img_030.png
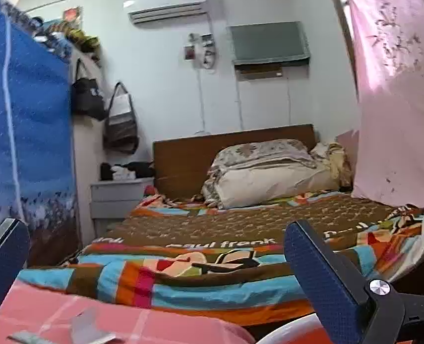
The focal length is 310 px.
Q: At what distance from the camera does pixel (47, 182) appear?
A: Roughly 1.5 m.
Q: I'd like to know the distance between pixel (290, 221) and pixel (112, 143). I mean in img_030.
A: Just about 1.8 m.
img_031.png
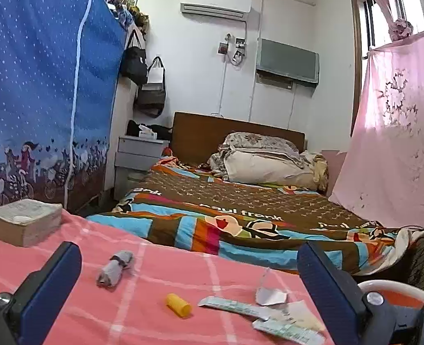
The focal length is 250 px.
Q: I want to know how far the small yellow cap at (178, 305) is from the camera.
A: Depth: 0.2 m.
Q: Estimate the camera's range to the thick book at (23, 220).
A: Estimated at 0.3 m.
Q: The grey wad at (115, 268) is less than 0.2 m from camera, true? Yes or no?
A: No
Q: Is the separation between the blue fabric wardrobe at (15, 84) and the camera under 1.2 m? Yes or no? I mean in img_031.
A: Yes
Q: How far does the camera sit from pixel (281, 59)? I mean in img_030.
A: Its depth is about 2.5 m.
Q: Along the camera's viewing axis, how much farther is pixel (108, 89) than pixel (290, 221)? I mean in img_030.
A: Depth difference is 1.3 m.
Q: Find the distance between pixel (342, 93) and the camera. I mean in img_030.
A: 2.0 m from the camera.
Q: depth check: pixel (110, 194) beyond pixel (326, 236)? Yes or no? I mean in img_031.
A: Yes
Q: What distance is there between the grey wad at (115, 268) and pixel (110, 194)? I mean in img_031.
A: It's about 2.0 m.
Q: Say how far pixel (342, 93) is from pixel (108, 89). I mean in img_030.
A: Looks like 2.1 m.
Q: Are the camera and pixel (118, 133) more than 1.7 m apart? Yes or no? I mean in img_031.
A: Yes
